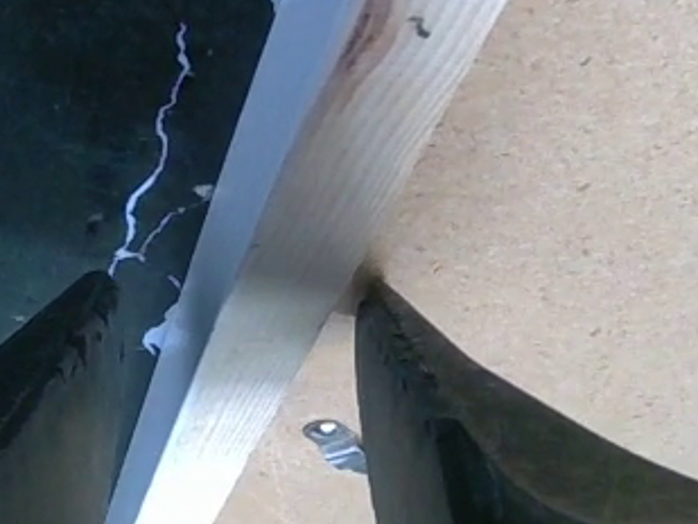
Q: Less than 200 mm from the camera: is that where pixel [7, 127] is?
A: Yes.
Q: Determine whether pixel [175, 389] is located at a distance greater than 100 mm from the camera.
A: Yes.
Q: please estimate depth for pixel [662, 193]
In millimetres, please. Number only.
A: 137
Q: Quick check: how far is pixel [536, 324] from pixel [432, 28]? In millimetres, please. Number only.
A: 80
Q: Can you tell how far pixel [432, 28] is from the camera? In millimetres, please. Number only.
A: 93
Q: Give the depth of pixel [660, 170] relative to the camera. In millimetres, please. Number only.
A: 132
